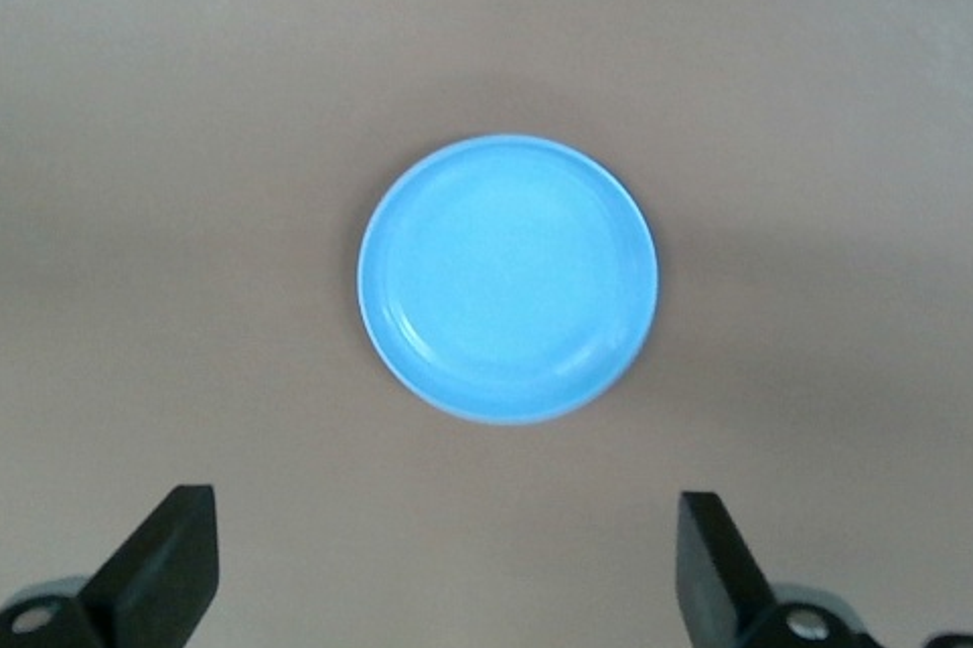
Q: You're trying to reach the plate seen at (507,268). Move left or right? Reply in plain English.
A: The plate seen at (507,268) is positioned to the gripper's right.
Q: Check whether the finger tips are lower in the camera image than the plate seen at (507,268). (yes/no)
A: Yes.
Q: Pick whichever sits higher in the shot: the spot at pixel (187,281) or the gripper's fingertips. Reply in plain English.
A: In the shot, the spot at pixel (187,281) appears higher than the gripper's fingertips.
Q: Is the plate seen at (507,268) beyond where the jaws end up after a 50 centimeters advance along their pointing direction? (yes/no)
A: no
